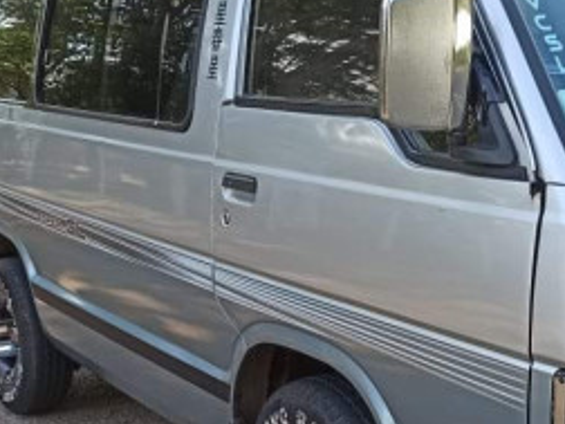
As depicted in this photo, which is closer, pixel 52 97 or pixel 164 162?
pixel 164 162

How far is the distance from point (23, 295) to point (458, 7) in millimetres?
3398

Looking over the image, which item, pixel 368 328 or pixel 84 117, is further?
pixel 84 117

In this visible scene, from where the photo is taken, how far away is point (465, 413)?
2468 millimetres

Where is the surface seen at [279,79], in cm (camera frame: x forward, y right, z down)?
(320, 0, -39)

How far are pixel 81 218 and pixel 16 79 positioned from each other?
989 mm

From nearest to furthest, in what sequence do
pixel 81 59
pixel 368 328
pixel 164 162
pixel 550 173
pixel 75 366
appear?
1. pixel 550 173
2. pixel 368 328
3. pixel 164 162
4. pixel 81 59
5. pixel 75 366

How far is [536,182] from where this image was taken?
7.44 ft

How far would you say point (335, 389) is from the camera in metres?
3.05

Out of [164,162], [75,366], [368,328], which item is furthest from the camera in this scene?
[75,366]

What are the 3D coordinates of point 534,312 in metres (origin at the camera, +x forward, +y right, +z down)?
(2.24, 0.55, 0.22)

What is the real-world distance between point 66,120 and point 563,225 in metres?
2.75

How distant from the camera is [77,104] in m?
4.41

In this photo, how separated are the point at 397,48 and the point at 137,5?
1912 mm

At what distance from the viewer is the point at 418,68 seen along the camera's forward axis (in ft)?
7.67

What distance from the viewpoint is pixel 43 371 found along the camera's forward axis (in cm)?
514

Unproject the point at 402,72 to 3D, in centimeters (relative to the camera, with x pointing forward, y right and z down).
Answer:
(237, 27, -31)

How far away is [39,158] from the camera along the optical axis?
15.4 feet

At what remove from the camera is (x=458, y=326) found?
2.47 m

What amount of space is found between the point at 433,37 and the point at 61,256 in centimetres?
275

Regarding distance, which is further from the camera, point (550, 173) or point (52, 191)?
point (52, 191)

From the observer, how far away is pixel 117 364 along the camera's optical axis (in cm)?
430

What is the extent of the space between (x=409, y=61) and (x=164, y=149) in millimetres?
1512
